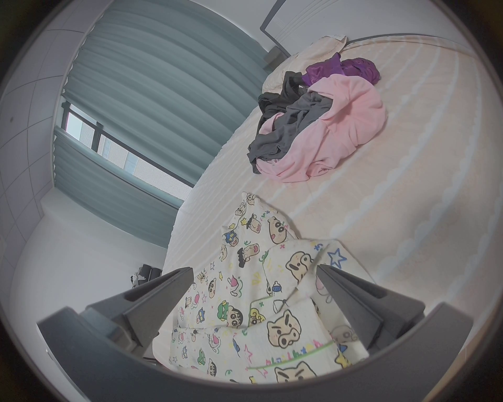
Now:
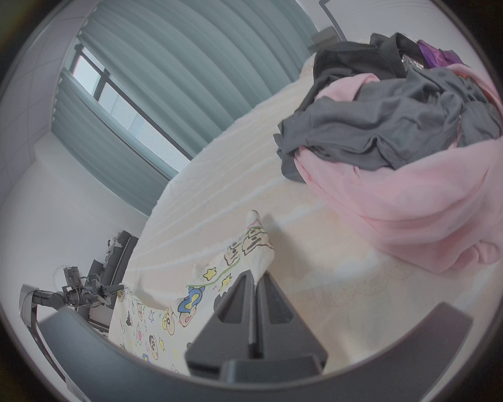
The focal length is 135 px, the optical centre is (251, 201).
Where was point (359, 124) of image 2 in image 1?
[272, 142]
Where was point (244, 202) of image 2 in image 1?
[239, 192]
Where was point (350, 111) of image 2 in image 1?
[268, 138]
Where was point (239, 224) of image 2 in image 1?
[239, 201]
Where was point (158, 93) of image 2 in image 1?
[153, 137]
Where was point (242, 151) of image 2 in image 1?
[233, 168]
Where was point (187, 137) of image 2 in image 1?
[185, 168]
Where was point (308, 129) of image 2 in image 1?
[256, 150]
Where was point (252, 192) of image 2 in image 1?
[242, 186]
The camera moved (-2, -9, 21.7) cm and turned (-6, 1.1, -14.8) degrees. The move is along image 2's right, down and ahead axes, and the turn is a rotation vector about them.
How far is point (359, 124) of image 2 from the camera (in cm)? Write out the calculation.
Match in image 1: (272, 142)
Lens distortion: too large to triangulate
Depth ≈ 10.7 cm
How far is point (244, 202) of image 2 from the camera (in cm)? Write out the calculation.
Match in image 1: (239, 192)
Lens distortion: small
With the camera's turn undone = (239, 192) rotated by (6, -1.1, 14.8) degrees = (241, 175)
Shift in y = 175 - 202 = -27 px
Pixels from centre = 175 - 201 = -26 px
Depth = (focal length × move down - pixels from centre × move ahead) / shift = (135 × (-9) - (-26) × 21.7) / (-27) = (-1215 - (-564.2)) / (-27) = -650.8 / (-27) = 24.1 cm
